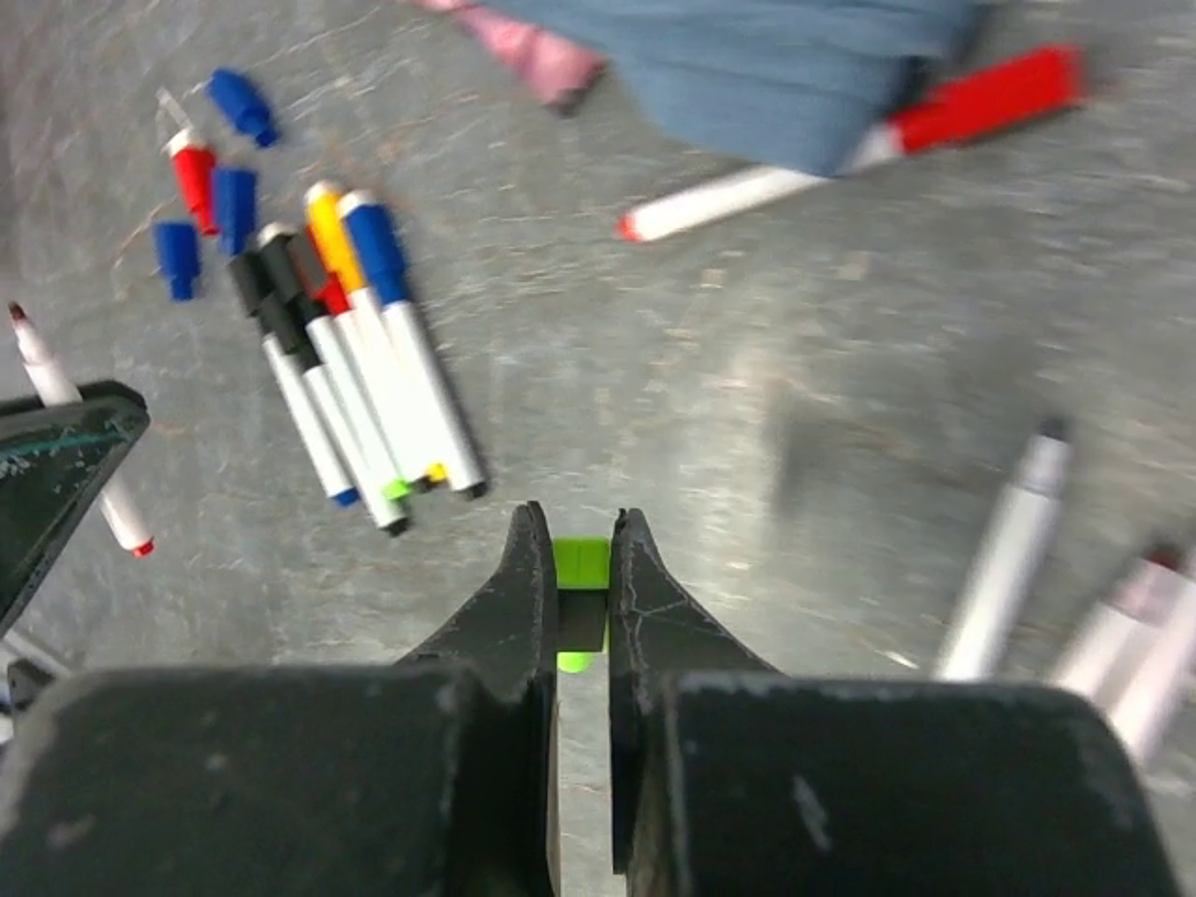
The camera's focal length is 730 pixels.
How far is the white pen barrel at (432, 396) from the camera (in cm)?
24.5
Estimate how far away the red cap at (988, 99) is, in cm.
14.6
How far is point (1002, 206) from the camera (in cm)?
15.8
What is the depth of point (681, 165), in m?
0.195
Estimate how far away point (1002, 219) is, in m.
0.159
